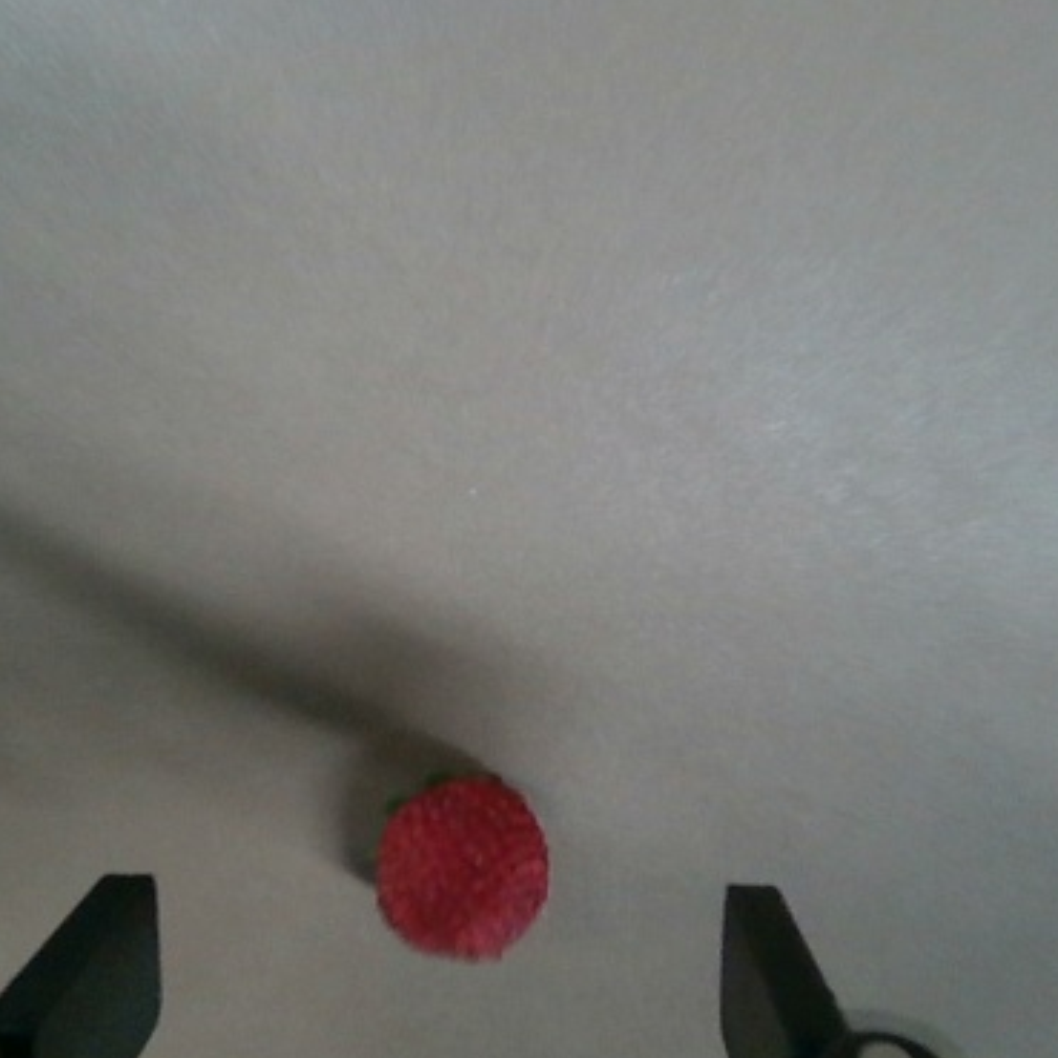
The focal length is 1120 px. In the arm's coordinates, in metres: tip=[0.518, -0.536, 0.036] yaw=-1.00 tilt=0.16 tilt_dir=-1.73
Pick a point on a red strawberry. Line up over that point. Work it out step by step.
Red strawberry: at (463, 864)
Going straight down, the gripper lands at: (434, 896)
Offset right in the image ≈ 0.005 m
Offset up in the image ≈ 0.004 m
Image right, in the arm's axes = (cos(yaw), sin(yaw)) = (cos(-1.00), sin(-1.00)) = (0.540, -0.841)
Image up, in the arm's axes = (-sin(yaw), cos(yaw)) = (0.841, 0.540)
Move = offset right × image right + offset up × image up = 0.005 × (0.540, -0.841) + 0.004 × (0.841, 0.540) = (0.006, -0.002) m
New position = tip + move = (0.518, -0.536) + (0.006, -0.002) = (0.524, -0.538) m
Distance to move = √(0.006² + (-0.002)²) = 0.006 m
Already lined up (within 0.02 m)? 0.006 < 0.02, so yes
